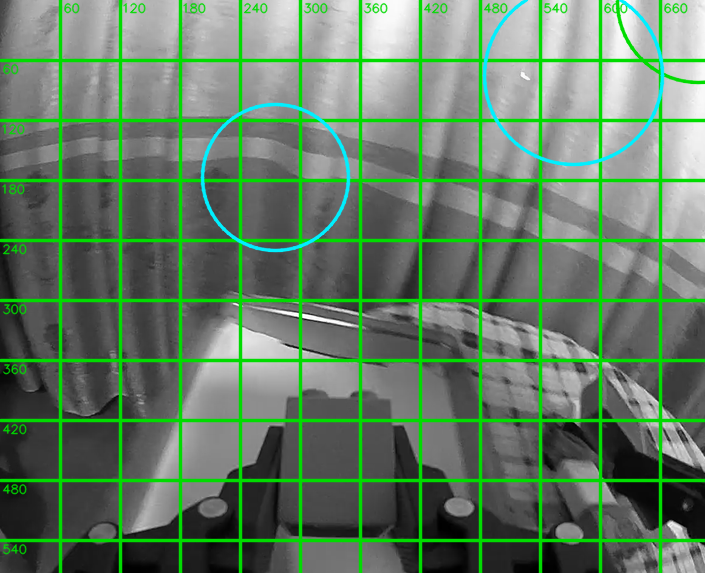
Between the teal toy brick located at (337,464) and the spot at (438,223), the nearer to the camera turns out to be the teal toy brick located at (337,464).
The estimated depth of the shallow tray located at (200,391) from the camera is 0.23 m.
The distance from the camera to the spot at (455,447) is 0.24 m.
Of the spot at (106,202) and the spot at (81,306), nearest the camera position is the spot at (106,202).
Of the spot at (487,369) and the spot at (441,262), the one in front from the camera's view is the spot at (487,369).
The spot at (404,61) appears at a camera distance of 0.44 m.
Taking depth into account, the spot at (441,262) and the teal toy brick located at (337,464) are 0.45 m apart.
